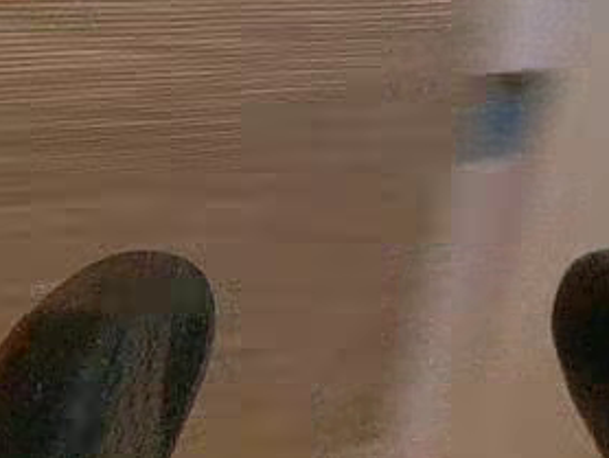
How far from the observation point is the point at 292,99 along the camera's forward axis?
0.670 feet

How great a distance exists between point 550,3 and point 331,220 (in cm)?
7.8

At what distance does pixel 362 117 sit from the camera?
0.706 ft

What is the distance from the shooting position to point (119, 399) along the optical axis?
0.071m

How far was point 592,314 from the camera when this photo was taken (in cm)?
9.6

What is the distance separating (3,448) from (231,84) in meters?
0.141

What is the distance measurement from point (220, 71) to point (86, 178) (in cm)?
3.8

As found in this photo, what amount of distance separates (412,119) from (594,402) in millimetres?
135

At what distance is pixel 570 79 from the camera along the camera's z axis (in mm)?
236

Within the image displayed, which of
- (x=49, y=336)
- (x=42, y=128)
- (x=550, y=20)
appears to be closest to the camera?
(x=49, y=336)

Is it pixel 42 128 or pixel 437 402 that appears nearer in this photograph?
pixel 42 128

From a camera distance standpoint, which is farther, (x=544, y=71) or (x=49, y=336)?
(x=544, y=71)

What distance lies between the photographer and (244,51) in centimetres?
19.3

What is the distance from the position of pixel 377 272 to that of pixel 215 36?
0.092 meters

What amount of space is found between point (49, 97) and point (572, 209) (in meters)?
0.159

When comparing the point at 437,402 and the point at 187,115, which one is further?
the point at 437,402

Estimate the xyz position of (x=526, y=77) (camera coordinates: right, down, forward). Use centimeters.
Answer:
(5.8, -4.0, 23.0)

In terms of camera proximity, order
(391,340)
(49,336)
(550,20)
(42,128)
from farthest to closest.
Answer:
(391,340) > (550,20) > (42,128) > (49,336)

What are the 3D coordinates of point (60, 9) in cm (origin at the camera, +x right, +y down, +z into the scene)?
(-4.8, -4.3, 17.5)

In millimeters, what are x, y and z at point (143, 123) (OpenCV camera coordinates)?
(-35, -23, 194)

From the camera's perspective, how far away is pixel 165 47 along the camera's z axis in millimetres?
186

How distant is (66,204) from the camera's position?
0.200 meters

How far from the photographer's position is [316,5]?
0.194 metres
